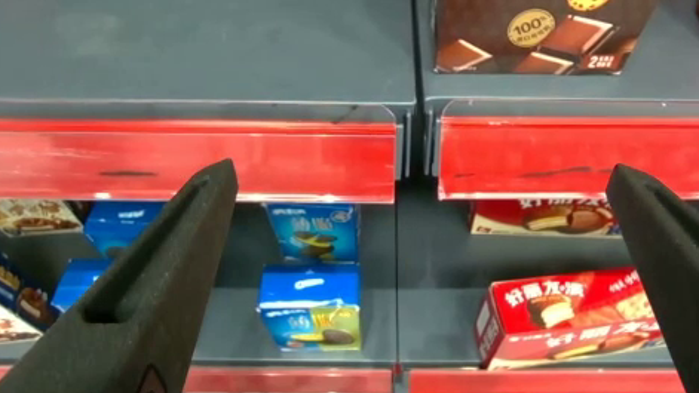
Prompt: Relative to the camera, is the spot at x=129, y=61 nearer than the spot at x=615, y=95? Format: JSON
Response: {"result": false}

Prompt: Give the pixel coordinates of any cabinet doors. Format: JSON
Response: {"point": null}

Prompt: From where this photo was taken, how far away is the spot at x=40, y=150 (meters)? Format: JSON
Response: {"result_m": 0.236}

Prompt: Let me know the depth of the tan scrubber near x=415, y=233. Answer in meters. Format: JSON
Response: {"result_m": null}

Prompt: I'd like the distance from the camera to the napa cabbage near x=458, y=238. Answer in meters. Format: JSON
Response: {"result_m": null}

Prompt: Give the pixel coordinates of a red price rail. Format: JSON
Response: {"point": [156, 160]}

Prompt: how much further back is the red box near x=564, y=319 compared to the spot at x=463, y=88
Answer in meters. Format: JSON
Response: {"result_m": 0.246}

